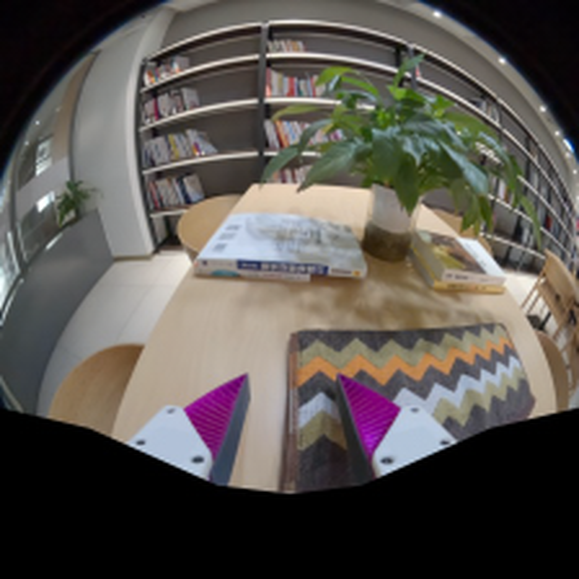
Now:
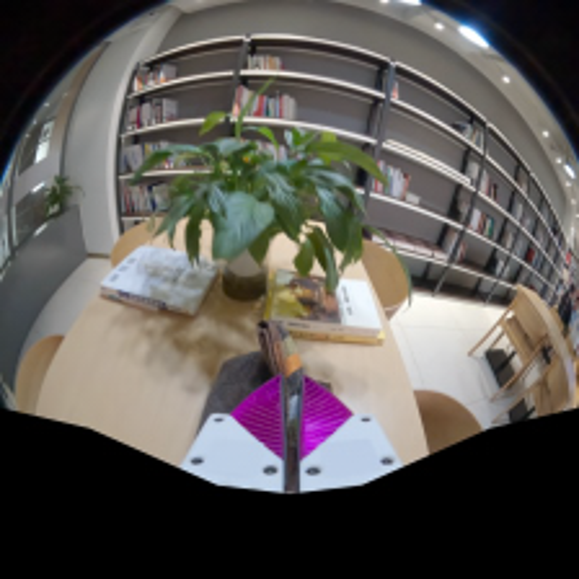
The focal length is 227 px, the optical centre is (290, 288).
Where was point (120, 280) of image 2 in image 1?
[231, 249]
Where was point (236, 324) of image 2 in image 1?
[406, 284]
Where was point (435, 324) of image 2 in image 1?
hidden
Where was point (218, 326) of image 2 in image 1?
[392, 288]
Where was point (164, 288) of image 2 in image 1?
[311, 250]
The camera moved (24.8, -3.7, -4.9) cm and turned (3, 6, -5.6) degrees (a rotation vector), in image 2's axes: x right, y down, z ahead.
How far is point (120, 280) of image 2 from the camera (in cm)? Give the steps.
Same point in image 1: (231, 249)
Lens distortion: too large to triangulate
Depth by eye ≈ 38.6 cm
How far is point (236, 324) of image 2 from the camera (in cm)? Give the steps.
Same point in image 1: (406, 284)
Lens distortion: too large to triangulate
Depth by eye ≈ 40.0 cm
